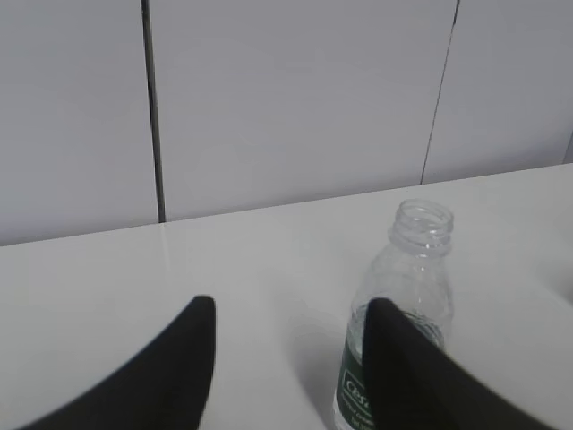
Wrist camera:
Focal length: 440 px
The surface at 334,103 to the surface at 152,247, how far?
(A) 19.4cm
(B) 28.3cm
B
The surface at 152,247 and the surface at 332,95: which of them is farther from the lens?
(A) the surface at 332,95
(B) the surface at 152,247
A
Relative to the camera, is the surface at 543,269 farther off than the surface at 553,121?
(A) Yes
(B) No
B
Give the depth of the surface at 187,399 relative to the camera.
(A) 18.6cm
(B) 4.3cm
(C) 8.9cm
C
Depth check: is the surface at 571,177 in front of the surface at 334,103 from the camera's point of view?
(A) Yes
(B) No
B
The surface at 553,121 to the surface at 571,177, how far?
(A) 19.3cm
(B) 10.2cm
B
